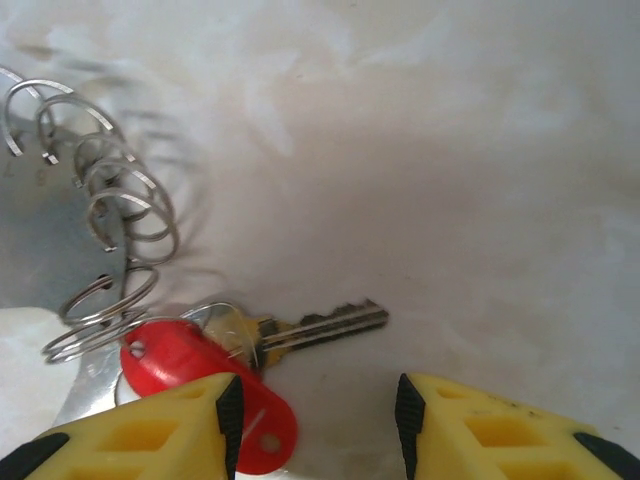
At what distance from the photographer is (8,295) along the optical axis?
10.6 cm

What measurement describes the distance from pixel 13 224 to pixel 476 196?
120 mm

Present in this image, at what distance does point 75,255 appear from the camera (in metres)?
0.10

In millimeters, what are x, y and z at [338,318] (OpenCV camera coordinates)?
(4, 18, 96)

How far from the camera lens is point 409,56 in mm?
92

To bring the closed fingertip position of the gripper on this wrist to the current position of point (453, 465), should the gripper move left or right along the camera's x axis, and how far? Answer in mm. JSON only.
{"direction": "right", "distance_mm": 20}

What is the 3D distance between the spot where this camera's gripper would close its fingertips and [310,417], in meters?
0.009

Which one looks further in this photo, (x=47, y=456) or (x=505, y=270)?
(x=505, y=270)

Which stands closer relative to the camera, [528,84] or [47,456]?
[47,456]

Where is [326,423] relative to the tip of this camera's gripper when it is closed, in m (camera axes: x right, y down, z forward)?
(0.001, 0.009, 0.003)

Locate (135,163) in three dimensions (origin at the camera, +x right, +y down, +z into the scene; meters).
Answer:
(-0.048, -0.021, 0.101)

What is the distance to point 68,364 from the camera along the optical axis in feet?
0.34

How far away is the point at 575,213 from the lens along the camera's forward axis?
89 mm

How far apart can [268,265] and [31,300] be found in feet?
0.22

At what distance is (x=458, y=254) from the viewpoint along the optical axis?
0.09 metres

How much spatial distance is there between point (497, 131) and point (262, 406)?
0.09m

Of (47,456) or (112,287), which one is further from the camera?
(112,287)

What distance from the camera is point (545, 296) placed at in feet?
0.29

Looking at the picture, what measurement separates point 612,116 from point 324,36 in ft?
0.23

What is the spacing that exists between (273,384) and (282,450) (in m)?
0.01

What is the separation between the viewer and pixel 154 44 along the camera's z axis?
0.326 ft

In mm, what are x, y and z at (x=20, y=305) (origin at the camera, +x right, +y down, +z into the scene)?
(-81, 17, 105)

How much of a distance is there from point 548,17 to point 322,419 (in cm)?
10.8

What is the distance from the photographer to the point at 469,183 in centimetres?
9.1
